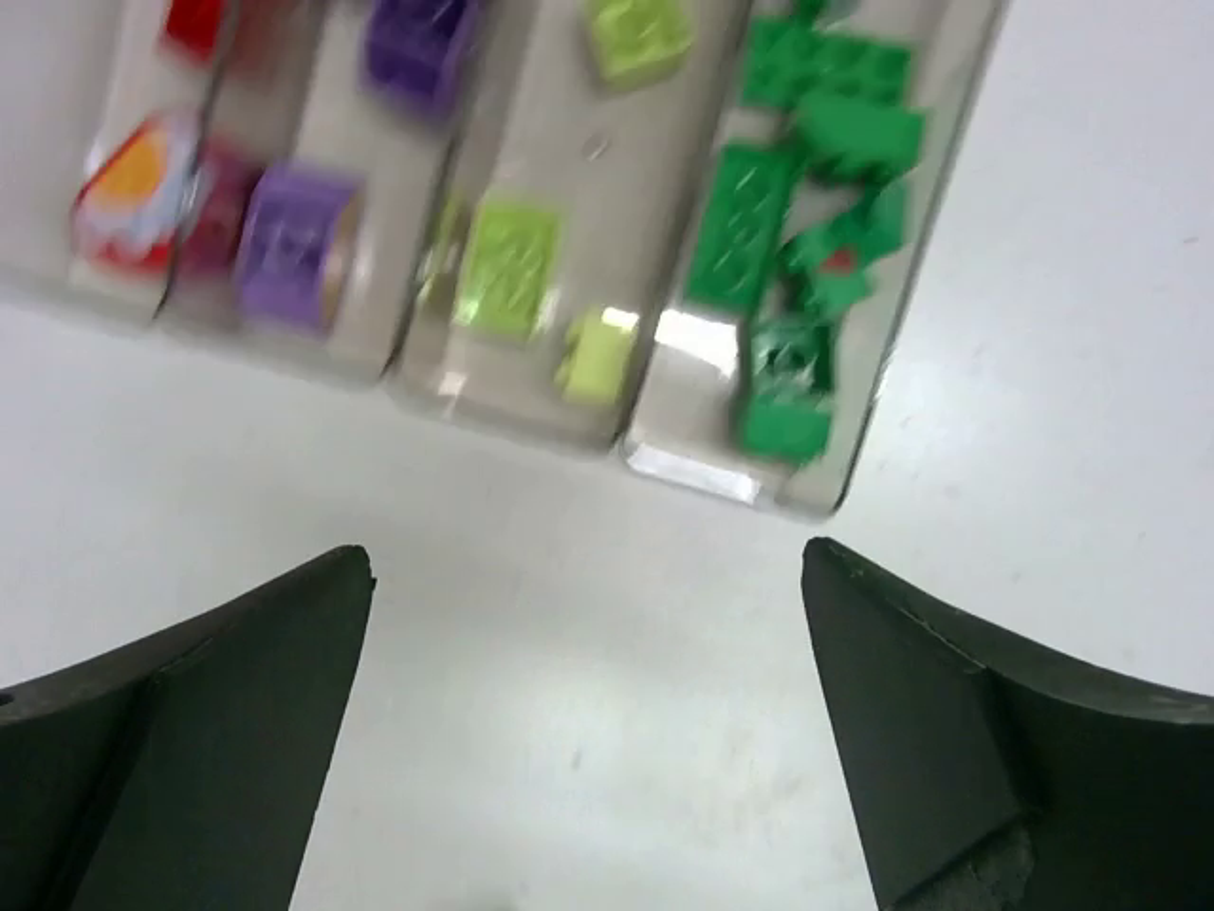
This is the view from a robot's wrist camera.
what's the camera-frame offset from the green lego brick seen at (516, 238) to the purple lego seen at (420, 38) (left/right, up/down, forward/back)? Answer in cm.
Left: 3.0 cm, then up: 6.0 cm, then back: 2.5 cm.
Suppose the fingers open to 2 cm. Is the green lego brick seen at (516, 238) too wide to slip between them?
Yes.
